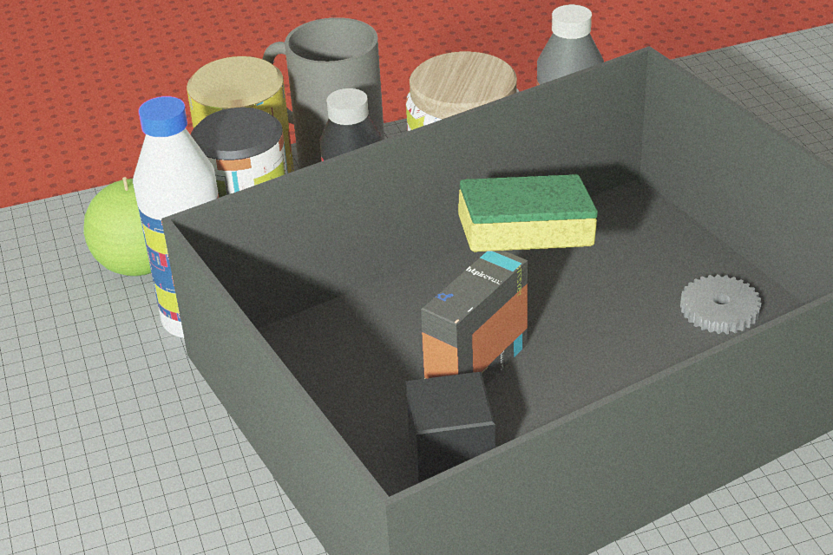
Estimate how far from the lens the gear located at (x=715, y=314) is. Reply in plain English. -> Somewhere near 99.5 centimetres.
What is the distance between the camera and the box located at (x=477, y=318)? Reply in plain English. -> It's roughly 91.6 centimetres from the lens.
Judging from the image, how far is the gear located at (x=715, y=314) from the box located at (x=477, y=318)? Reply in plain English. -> Approximately 18.8 centimetres.
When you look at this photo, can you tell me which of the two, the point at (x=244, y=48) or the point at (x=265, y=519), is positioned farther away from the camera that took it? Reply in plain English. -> The point at (x=244, y=48) is further away.
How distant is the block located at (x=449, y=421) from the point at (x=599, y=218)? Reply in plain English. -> 30.0 centimetres or so.
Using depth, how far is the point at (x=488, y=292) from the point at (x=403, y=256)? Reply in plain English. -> Just about 15.0 centimetres.
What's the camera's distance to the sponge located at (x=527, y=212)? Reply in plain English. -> It's roughly 94.0 centimetres from the lens.
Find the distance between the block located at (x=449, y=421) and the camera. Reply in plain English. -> 86.6 centimetres, roughly.
